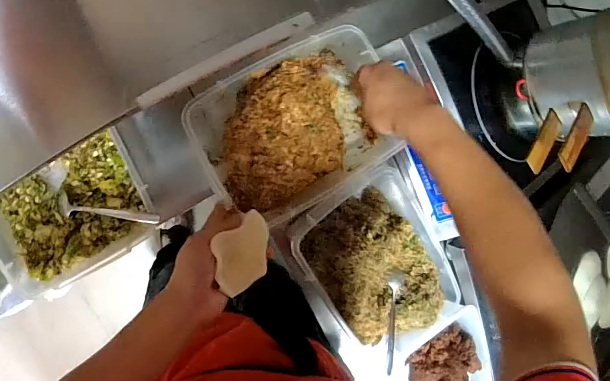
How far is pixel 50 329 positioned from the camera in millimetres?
1221

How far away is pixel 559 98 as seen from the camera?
531mm

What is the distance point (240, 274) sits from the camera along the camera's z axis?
49.3 centimetres

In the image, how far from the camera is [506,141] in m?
0.641

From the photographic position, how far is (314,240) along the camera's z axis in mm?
643

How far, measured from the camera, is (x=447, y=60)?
0.609 meters

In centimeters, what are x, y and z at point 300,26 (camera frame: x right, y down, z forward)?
(0.0, -7.1, 17.0)

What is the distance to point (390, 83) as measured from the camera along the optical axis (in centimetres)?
44.3

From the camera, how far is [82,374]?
34.3 cm

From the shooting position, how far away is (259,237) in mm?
490
